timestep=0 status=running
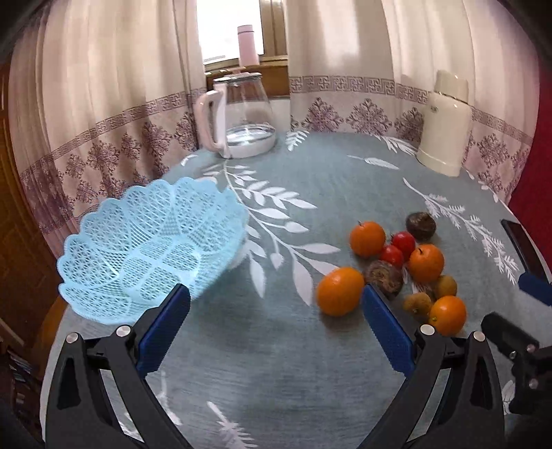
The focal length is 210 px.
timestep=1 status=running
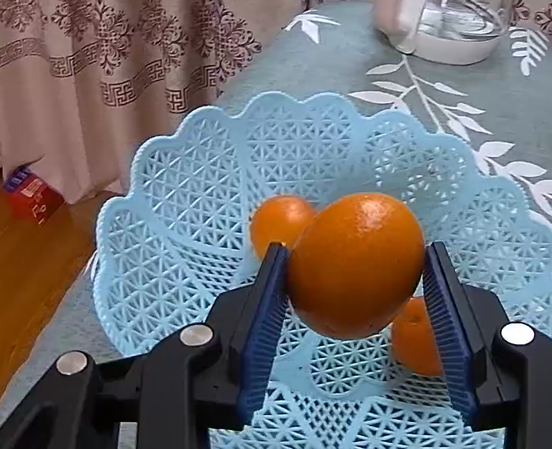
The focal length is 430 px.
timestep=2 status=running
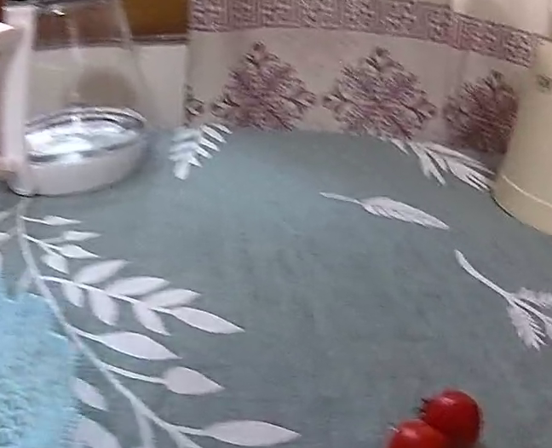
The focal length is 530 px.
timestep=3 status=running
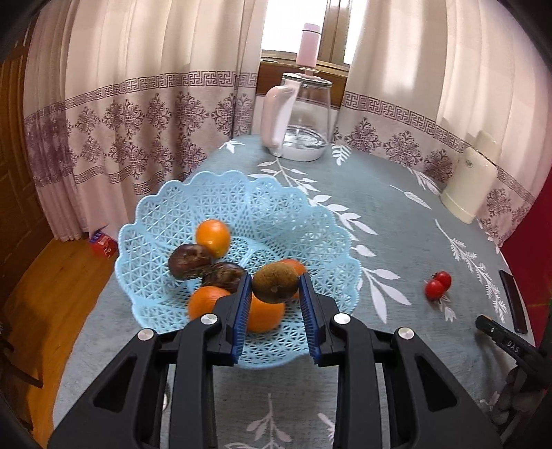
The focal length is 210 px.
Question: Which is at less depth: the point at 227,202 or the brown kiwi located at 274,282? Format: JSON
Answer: {"value": "brown kiwi located at 274,282"}

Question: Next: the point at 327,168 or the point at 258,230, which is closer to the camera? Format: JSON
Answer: {"value": "point at 258,230"}

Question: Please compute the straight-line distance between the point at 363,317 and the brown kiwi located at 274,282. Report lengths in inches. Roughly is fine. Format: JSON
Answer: {"value_in": 6}

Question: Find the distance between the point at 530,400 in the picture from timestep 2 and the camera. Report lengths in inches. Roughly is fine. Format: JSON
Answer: {"value_in": 10}

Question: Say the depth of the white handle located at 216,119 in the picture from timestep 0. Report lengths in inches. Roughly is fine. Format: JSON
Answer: {"value_in": 16}

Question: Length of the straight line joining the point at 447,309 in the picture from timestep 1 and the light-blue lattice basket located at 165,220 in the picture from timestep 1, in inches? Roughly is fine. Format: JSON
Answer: {"value_in": 6}

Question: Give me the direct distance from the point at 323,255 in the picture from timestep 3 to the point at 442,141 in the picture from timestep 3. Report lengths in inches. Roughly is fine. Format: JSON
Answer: {"value_in": 28}

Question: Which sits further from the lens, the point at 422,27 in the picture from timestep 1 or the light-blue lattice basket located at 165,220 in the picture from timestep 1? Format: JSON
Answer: {"value": "point at 422,27 in the picture from timestep 1"}

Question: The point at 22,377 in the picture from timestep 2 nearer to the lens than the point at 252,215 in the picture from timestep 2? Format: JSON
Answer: {"value": true}

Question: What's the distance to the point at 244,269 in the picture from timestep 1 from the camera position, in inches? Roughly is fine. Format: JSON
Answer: {"value_in": 9}

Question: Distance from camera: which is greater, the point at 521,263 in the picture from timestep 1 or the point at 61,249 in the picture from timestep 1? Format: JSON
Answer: {"value": "point at 61,249 in the picture from timestep 1"}

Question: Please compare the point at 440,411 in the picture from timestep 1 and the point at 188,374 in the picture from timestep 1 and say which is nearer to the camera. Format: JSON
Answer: {"value": "point at 188,374 in the picture from timestep 1"}

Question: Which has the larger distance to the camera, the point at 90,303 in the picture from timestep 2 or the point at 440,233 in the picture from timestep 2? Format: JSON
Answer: {"value": "point at 440,233 in the picture from timestep 2"}

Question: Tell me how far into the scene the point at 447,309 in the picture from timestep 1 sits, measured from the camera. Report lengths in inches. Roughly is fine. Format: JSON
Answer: {"value_in": 3}

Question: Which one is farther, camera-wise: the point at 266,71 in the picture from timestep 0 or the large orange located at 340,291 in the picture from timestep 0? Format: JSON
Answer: {"value": "point at 266,71 in the picture from timestep 0"}

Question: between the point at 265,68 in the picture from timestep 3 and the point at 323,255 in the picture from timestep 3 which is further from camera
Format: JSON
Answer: {"value": "point at 265,68 in the picture from timestep 3"}

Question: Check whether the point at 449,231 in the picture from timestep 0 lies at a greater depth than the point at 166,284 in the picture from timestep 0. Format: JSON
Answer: {"value": true}

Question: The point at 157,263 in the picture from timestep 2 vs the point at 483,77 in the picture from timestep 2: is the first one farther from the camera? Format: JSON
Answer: {"value": false}

